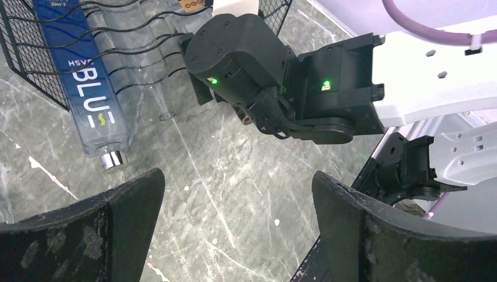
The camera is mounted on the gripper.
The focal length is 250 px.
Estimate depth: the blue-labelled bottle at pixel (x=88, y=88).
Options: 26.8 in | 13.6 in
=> 13.6 in
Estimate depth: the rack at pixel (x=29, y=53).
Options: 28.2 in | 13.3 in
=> 13.3 in
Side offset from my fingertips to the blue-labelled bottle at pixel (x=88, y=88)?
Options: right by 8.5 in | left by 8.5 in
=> left by 8.5 in
